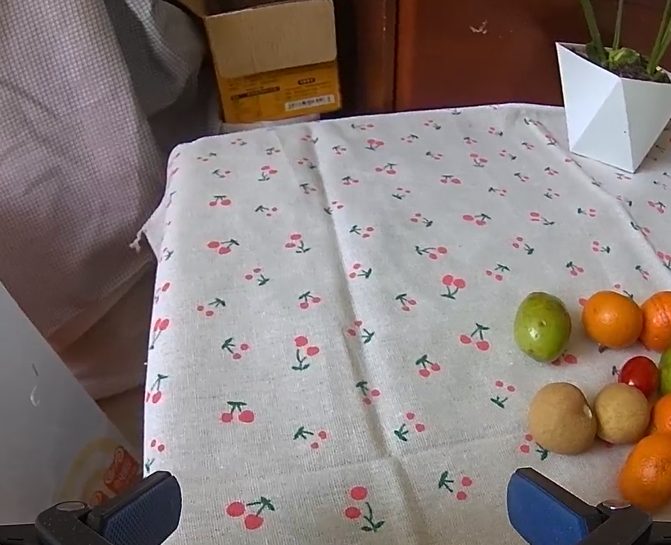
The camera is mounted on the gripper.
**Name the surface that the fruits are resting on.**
A cloth-covered table

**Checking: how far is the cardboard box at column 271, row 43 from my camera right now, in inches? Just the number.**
18.4

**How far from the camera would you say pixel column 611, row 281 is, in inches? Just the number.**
10.4

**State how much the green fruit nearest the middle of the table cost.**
Can't tell from the photo

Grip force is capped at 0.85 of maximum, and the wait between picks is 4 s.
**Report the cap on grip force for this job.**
The grip force is capped at 0.85 of maximum.

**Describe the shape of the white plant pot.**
It is a faceted, angular shape with flat triangular sides.

